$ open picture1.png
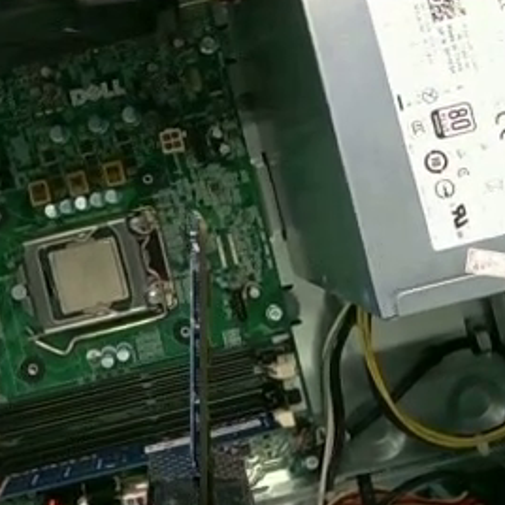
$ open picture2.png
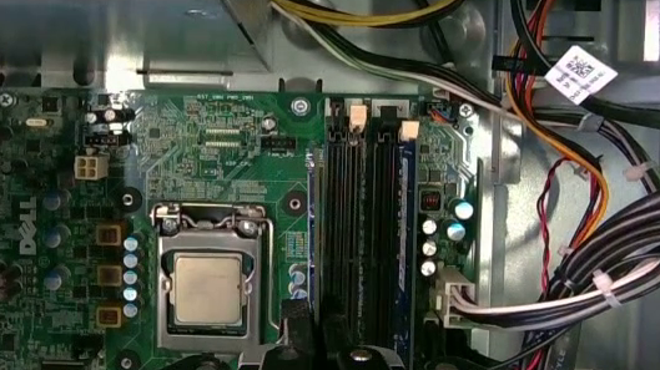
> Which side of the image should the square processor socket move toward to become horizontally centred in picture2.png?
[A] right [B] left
A
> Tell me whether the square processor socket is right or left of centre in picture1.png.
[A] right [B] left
B
